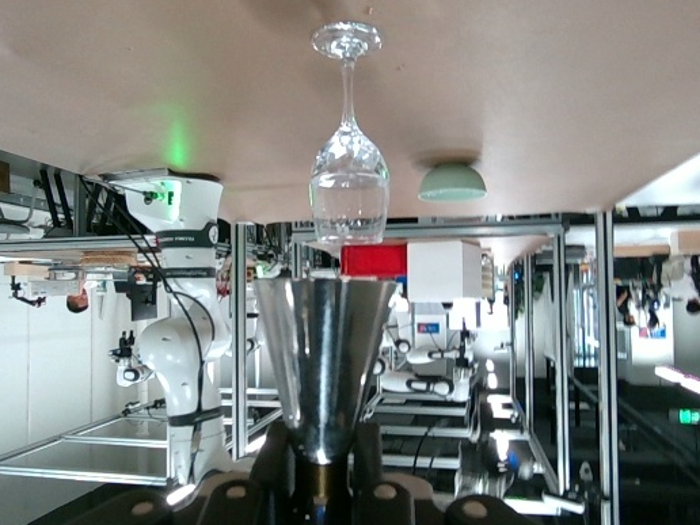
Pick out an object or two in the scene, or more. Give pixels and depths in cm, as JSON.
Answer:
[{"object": "shiny metal cone-shaped cup", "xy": [320, 350], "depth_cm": 12.3}]

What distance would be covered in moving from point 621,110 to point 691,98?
3.18 inches

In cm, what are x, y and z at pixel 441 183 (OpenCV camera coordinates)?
(17.3, -14.8, 99.4)

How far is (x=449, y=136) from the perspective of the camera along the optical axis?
0.83m

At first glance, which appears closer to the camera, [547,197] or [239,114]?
[239,114]

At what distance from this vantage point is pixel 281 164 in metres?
1.01

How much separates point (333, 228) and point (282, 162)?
51.4cm

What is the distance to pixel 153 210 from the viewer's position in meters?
1.08

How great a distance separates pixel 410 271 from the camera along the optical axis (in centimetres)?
255.4

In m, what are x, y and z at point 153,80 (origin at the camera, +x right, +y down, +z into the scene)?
(-0.223, -0.207, 0.603)

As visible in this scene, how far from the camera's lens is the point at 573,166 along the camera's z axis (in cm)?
103.1

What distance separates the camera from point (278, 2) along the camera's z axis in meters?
0.45

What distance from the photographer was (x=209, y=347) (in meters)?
1.05

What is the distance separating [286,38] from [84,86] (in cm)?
26.9

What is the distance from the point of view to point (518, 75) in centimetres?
59.6

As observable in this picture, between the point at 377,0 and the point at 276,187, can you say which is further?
the point at 276,187

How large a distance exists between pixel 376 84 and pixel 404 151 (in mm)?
300

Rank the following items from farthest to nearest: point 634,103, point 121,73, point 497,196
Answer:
point 497,196, point 634,103, point 121,73
